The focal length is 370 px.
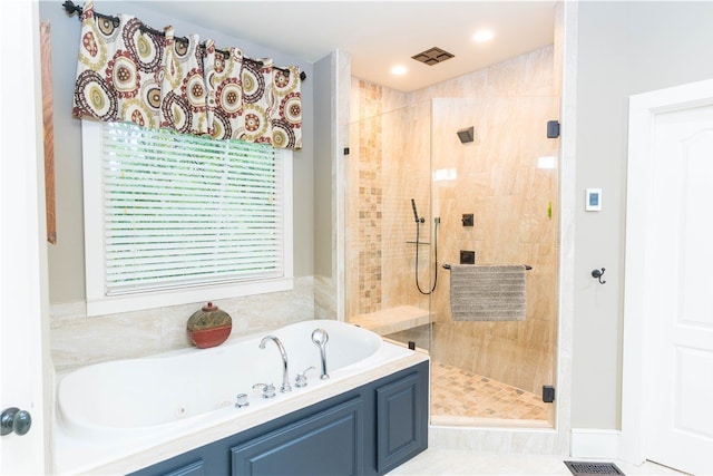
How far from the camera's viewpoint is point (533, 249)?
2500 mm

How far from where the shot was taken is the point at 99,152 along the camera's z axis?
2.12 meters

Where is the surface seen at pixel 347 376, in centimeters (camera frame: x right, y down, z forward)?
(-5, 75, 198)

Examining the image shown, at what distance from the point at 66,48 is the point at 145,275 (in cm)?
134

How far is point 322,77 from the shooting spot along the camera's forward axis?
2971mm

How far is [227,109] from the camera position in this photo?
254 centimetres

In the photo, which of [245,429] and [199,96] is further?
[199,96]

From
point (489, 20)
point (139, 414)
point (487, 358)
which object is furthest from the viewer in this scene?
point (487, 358)

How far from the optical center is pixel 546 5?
224 centimetres

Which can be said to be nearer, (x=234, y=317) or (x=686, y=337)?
(x=686, y=337)

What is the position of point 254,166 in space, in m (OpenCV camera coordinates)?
(-0.77, -0.54, 2.77)

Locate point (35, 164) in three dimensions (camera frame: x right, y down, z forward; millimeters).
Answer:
(-807, -185, 920)

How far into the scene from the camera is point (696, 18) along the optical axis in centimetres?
191

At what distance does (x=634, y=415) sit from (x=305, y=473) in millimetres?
1917

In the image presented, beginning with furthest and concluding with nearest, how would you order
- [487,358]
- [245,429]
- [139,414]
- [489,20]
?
1. [487,358]
2. [489,20]
3. [139,414]
4. [245,429]

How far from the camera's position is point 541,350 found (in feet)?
8.45

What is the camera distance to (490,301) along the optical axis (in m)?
2.47

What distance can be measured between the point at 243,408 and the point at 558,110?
238 cm

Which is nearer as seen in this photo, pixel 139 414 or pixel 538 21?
pixel 139 414

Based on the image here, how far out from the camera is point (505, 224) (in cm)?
273

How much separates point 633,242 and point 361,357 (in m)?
1.80

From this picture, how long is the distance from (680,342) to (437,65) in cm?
260

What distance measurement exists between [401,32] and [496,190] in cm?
134
